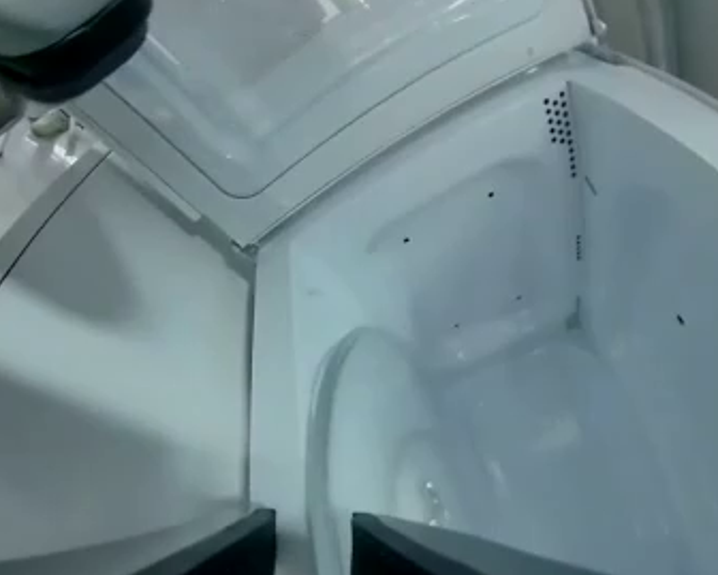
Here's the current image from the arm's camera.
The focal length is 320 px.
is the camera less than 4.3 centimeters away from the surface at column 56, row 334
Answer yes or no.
no
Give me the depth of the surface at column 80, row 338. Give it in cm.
roughly 10.0 centimeters
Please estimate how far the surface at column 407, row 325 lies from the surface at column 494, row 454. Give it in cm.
roughly 15.7 centimeters
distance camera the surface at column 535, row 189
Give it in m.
roughly 0.200 meters
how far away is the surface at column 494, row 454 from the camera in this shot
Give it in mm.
roughly 285 millimeters
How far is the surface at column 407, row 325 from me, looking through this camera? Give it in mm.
roughly 287 millimeters
